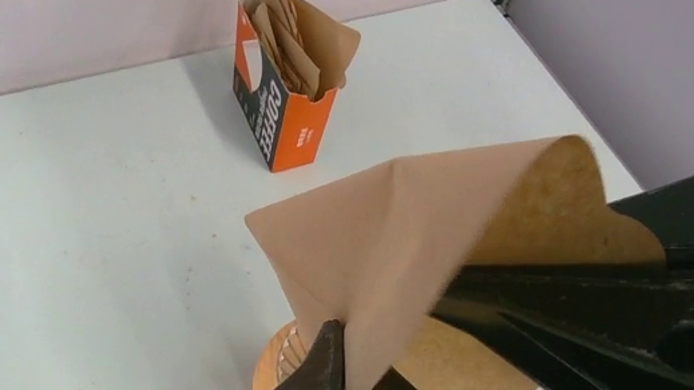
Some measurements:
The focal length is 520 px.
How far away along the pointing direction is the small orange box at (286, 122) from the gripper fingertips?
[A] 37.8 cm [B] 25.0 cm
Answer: [A]
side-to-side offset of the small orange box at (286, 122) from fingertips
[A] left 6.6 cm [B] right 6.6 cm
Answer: [A]
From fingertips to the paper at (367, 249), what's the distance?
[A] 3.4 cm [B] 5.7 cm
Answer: [A]
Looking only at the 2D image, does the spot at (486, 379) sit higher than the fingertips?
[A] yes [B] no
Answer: [B]
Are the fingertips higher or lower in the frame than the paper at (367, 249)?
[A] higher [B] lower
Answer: [B]
